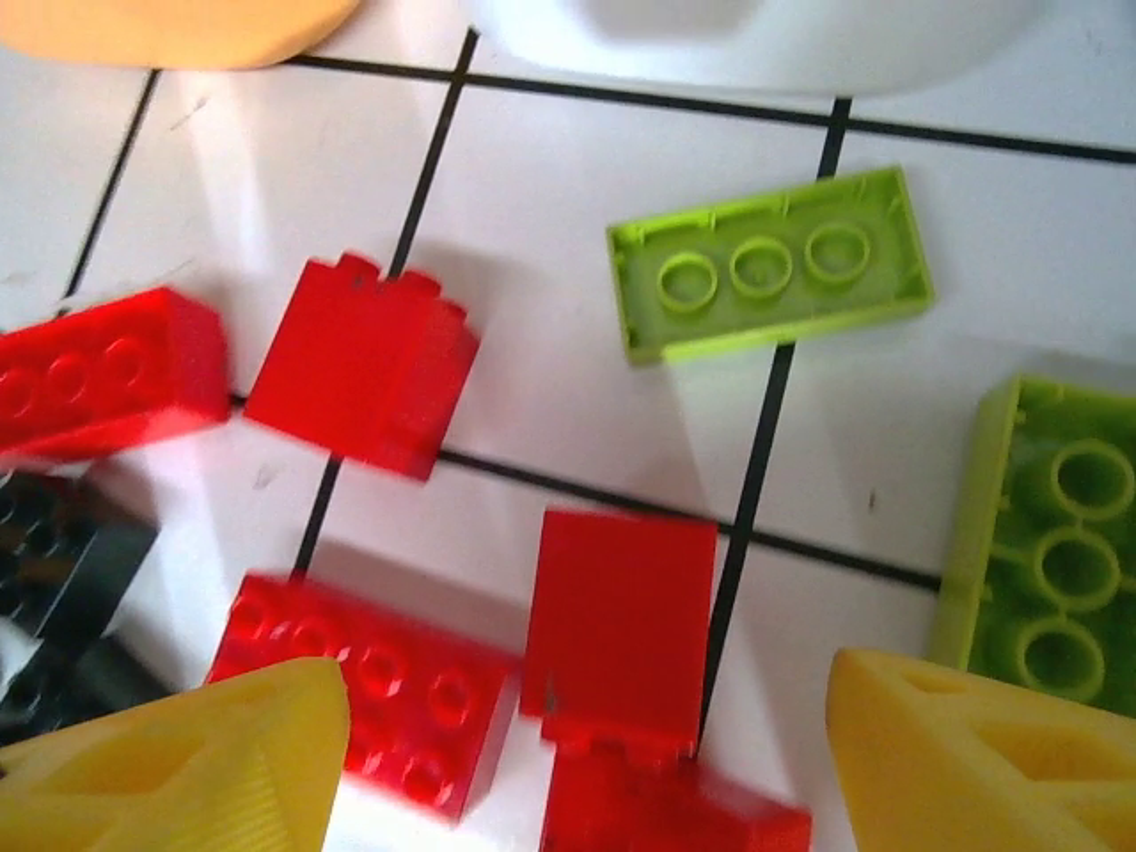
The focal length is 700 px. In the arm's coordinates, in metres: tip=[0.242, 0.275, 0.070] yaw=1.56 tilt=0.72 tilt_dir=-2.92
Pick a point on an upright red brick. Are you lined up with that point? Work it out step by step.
Upright red brick: at (620, 622)
Going straight down, the gripper lands at: (618, 669)
Offset right in the image ≈ 0.000 m
Offset up in the image ≈ 0.008 m
Image right, in the arm's axes = (cos(yaw), sin(yaw)) = (cos(1.56), sin(1.56)) = (0.011, 1.000)
Image up, in the arm's axes = (-sin(yaw), cos(yaw)) = (-1.000, 0.011)
Move = offset right · image right + offset up · image up = 0.000 · (0.011, 1.000) + 0.008 · (-1.000, 0.011) = (-0.008, 0.000) m
Goal = tip + move = (0.242, 0.275) + (-0.008, 0.000) = (0.234, 0.275) m
Length of the move = √((-0.008)² + 0.000²) = 0.008 m
Lined up (within 0.02 m)? 0.008 < 0.02, so yes
